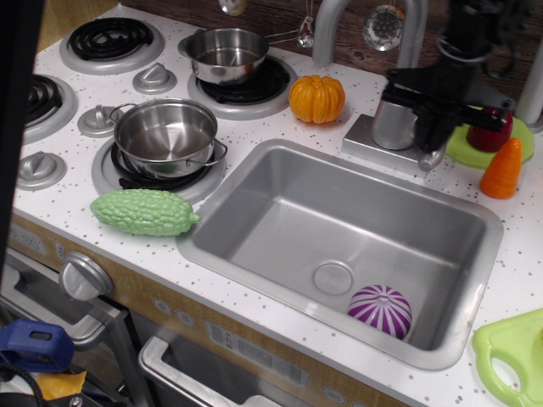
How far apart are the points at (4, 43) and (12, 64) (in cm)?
0.6
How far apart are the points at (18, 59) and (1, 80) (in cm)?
0.7
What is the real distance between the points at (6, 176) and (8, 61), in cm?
3.6
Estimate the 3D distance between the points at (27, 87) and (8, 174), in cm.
2.8
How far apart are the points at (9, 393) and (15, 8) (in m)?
0.22
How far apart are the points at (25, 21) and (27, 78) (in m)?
0.02
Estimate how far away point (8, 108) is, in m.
0.14
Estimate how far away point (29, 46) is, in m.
0.14
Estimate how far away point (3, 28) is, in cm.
13.3
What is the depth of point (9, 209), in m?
0.16
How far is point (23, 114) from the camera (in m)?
0.15
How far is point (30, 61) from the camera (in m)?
0.14
